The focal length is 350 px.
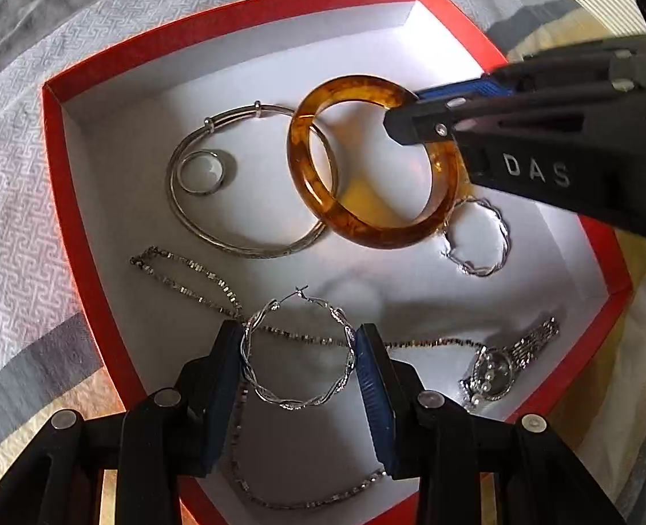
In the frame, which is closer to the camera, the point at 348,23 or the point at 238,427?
the point at 238,427

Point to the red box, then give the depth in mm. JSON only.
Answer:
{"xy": [74, 217], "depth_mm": 93}

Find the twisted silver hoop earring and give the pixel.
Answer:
(300, 401)

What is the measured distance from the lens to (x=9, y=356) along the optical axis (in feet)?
0.315

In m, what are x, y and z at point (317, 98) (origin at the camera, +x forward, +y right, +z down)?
(0.129, -0.001, -0.065)

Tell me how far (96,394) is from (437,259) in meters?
0.146

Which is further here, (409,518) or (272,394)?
(272,394)

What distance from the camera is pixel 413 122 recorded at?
133 millimetres

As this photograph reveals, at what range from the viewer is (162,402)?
0.072 m

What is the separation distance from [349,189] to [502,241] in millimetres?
79

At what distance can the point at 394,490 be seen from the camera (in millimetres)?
118

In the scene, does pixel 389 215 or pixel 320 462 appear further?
pixel 389 215

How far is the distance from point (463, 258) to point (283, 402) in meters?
0.096

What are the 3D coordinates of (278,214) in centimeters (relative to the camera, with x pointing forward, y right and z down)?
(13.6, -1.7, -1.9)

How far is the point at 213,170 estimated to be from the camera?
13.5cm

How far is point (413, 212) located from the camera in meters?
0.148

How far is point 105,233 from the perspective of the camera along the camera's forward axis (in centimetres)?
11.5

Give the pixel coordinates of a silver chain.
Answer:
(189, 275)

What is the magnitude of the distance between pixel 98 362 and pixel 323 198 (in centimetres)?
10.4

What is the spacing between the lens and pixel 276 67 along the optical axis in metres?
0.152
